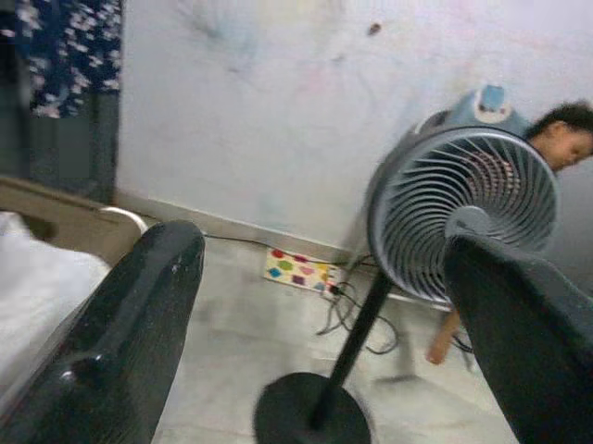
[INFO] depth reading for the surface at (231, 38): 115.4 centimetres
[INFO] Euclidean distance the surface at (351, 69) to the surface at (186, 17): 52.7 centimetres
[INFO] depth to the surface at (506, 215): 52.9 centimetres
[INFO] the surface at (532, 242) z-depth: 53.8 centimetres
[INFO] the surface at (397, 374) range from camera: 112.0 centimetres
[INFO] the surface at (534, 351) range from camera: 6.7 centimetres
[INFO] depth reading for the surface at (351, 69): 119.1 centimetres
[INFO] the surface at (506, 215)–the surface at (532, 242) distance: 5.8 centimetres
